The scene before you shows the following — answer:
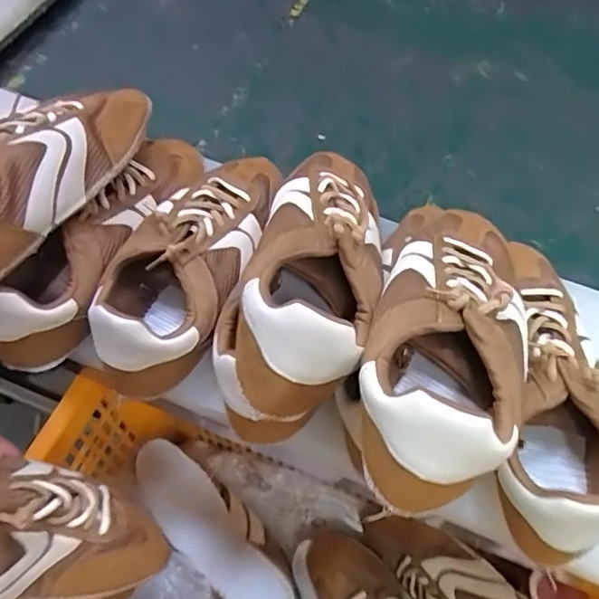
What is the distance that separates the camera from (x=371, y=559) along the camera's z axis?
0.67 meters

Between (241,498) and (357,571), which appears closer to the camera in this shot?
(357,571)

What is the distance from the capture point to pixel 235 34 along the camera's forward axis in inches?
30.63

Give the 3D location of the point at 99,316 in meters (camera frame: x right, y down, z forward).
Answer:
(-0.142, 0.012, 0.404)

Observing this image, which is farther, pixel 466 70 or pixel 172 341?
pixel 466 70

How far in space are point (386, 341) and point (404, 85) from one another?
466 millimetres

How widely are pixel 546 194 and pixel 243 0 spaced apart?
0.49m

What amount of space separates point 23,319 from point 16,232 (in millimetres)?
67

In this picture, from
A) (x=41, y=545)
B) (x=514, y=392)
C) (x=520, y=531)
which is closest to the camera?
(x=514, y=392)

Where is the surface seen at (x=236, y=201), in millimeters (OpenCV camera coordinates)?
(-56, -87, 503)

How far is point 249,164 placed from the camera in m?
0.55

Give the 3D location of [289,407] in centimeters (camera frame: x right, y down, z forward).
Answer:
(-0.6, 6.8, 35.7)

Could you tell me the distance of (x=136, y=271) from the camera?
465mm

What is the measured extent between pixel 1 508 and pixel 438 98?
2.028ft

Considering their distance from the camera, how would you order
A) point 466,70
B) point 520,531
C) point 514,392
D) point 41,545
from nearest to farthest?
point 514,392, point 520,531, point 41,545, point 466,70

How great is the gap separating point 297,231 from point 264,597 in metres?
0.46

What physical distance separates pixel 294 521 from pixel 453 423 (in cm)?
50.2

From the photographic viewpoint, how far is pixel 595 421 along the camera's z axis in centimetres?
39.0

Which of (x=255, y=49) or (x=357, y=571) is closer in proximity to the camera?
(x=357, y=571)

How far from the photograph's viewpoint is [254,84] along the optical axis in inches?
28.03

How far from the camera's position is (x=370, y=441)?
330mm

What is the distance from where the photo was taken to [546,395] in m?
0.40

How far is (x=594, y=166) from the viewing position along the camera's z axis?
25.40 inches
